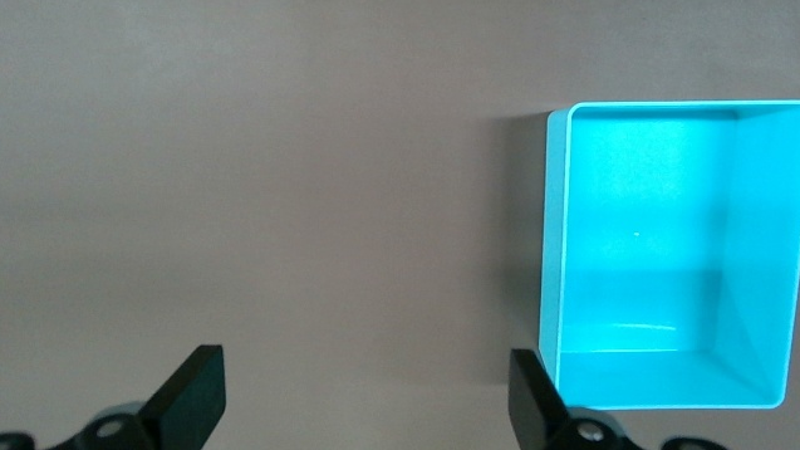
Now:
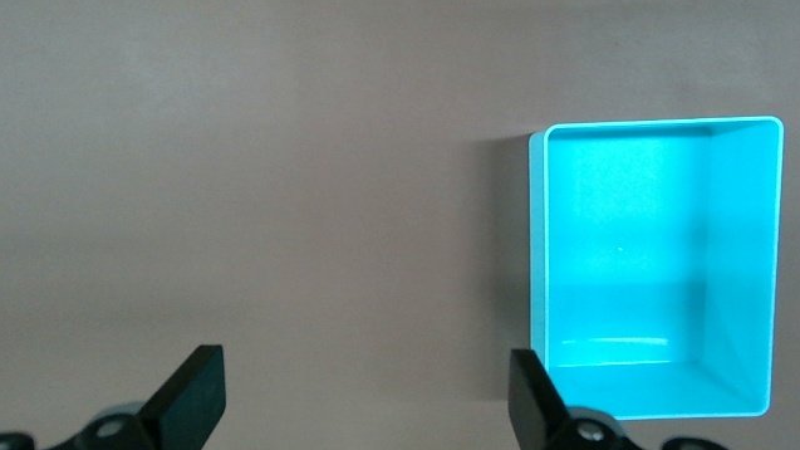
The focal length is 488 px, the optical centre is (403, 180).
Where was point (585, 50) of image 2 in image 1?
[611, 25]
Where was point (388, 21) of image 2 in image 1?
out of view
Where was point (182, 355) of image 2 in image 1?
[181, 332]
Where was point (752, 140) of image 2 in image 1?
[781, 124]
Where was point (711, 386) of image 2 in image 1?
[724, 376]
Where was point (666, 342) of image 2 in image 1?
[677, 330]
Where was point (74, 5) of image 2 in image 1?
out of view
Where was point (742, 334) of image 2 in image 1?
[760, 325]
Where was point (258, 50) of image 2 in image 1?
[264, 15]
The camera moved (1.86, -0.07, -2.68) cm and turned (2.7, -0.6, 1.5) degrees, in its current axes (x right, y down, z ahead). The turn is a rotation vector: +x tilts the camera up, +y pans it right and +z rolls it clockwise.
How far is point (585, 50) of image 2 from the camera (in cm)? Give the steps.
In image 1: (611, 25)
Lens distortion: small
Corrected for the turn = (611, 25) rotated by (-2.7, 0.6, -1.5) degrees = (610, 44)
Shift in x = 610 - 585 = 25 px
Pixels from centre = 610 - 403 = 207 px
Depth = (focal length · move right - pixels from centre · move ahead) / shift = (488 · 1.86 - 207 · (-2.68)) / 25 = (907.68 - (-554.76)) / 25 = 1462.44 / 25 = 58.5 cm
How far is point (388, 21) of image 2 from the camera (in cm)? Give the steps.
In image 1: out of view, so can't triangulate
Depth by eye ≈ 57.5 cm
